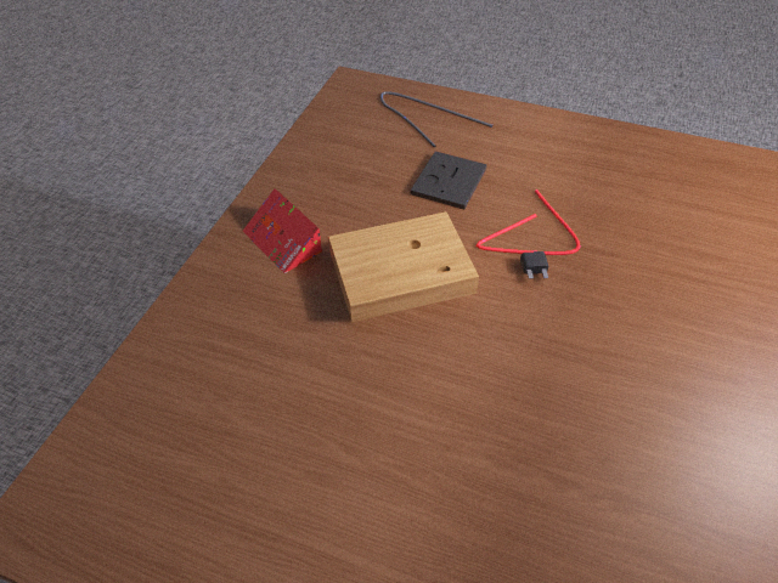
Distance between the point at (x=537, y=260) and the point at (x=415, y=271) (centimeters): 18.7
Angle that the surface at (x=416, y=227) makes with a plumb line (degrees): 90
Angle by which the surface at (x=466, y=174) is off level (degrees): 0
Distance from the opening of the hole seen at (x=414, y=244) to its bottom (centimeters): 0.8
